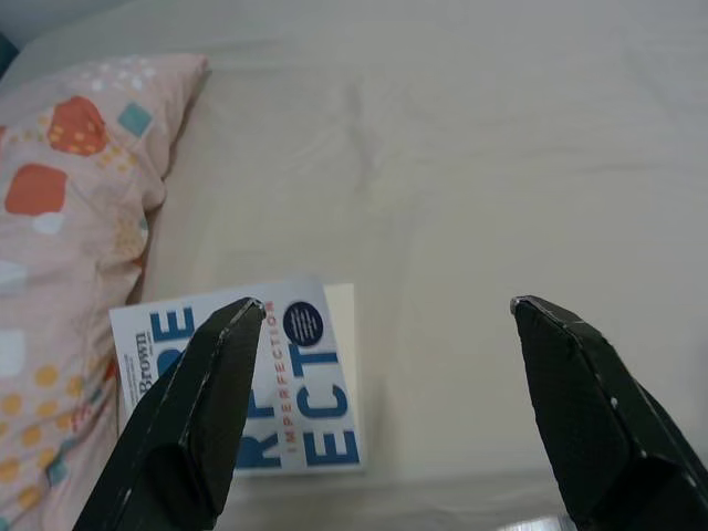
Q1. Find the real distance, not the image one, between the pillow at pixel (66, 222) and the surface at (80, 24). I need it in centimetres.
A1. 64.9 centimeters

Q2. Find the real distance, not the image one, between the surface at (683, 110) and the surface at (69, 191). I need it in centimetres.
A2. 58.3 centimeters

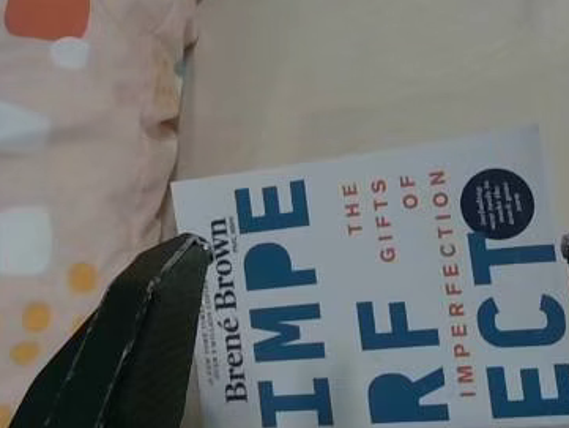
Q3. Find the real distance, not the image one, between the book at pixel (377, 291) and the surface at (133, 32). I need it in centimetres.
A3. 23.4 centimeters

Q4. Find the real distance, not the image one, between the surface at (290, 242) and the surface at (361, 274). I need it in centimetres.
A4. 4.3 centimeters

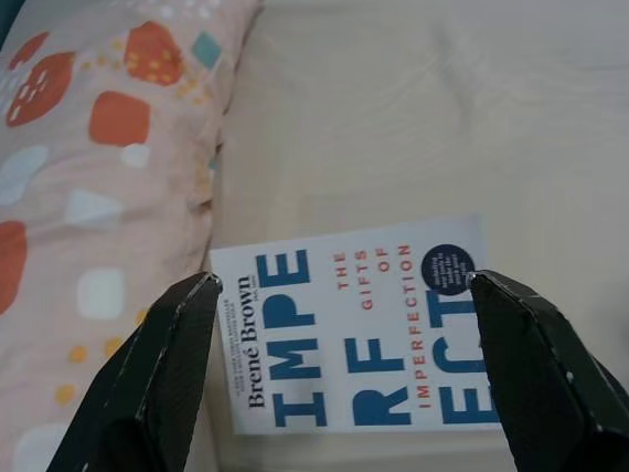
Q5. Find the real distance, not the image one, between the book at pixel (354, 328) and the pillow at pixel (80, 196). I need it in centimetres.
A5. 23.5 centimeters

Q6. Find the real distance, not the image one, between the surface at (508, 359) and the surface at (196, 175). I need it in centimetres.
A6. 36.3 centimeters

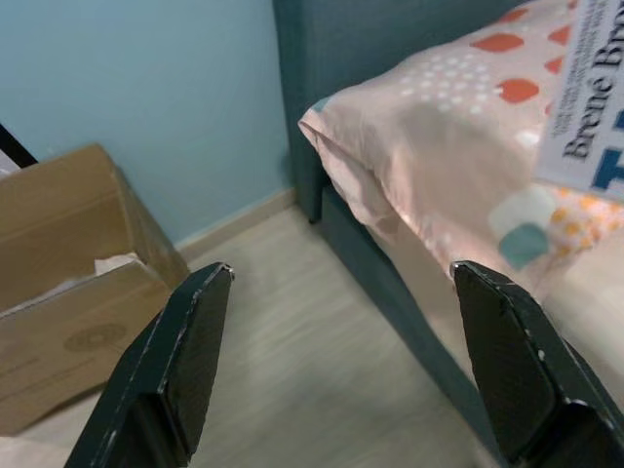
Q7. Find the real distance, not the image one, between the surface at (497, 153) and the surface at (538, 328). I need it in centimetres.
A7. 39.3 centimeters

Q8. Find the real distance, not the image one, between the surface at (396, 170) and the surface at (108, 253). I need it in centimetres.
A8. 56.1 centimeters

